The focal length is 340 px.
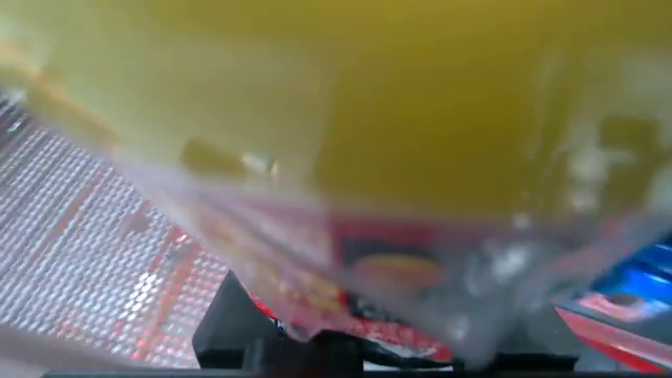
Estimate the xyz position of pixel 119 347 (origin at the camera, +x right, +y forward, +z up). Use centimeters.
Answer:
(-23.3, 37.7, -16.6)

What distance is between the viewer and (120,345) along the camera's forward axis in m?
0.377

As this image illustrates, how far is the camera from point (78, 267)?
1.335ft

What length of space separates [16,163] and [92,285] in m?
0.205

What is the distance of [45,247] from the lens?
1.359 ft

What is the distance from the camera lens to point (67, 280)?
1.313ft

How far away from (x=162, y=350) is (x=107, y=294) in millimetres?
92

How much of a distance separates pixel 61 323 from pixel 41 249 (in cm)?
9.5

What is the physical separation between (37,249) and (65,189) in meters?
0.078

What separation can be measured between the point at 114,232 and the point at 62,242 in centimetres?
5.9

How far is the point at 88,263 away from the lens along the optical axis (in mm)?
410

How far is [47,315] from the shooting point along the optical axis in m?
0.385

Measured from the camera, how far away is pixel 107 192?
448 mm

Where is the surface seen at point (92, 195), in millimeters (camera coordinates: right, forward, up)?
(-308, 445, -4)

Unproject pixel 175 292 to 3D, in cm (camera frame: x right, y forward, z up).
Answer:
(-18.3, 40.1, -11.4)

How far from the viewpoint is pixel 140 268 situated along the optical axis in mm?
411

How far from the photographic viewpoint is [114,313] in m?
0.389
